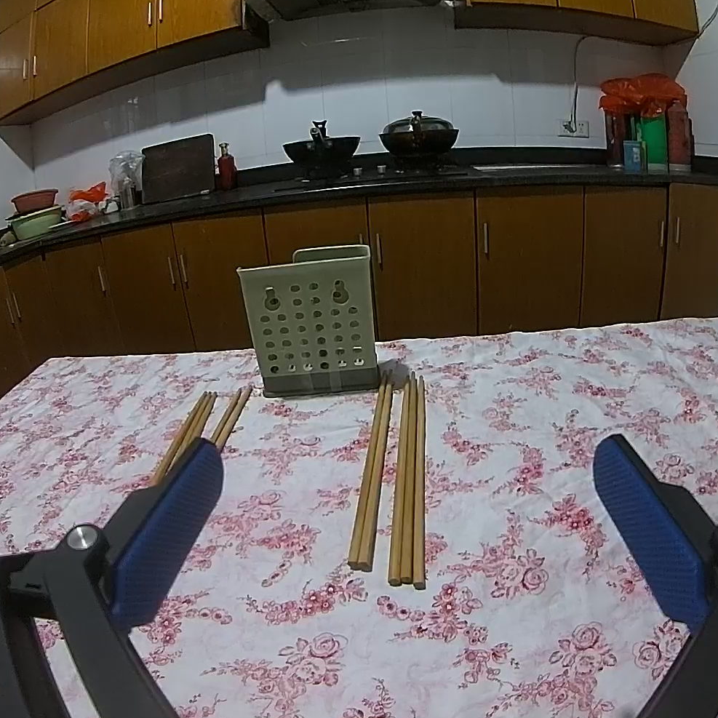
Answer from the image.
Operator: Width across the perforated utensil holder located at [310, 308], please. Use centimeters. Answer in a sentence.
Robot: The true width of the perforated utensil holder located at [310, 308] is 12.9 cm.
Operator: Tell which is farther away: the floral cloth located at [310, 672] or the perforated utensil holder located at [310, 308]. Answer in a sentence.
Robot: Checking the floral cloth located at [310, 672] against the perforated utensil holder located at [310, 308], the farther from the camera turns out to be the perforated utensil holder.
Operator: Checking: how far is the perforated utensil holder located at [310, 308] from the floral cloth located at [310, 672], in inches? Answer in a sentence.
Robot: A string stretched from the perforated utensil holder located at [310, 308] to the floral cloth located at [310, 672] would measure 13.0 in.
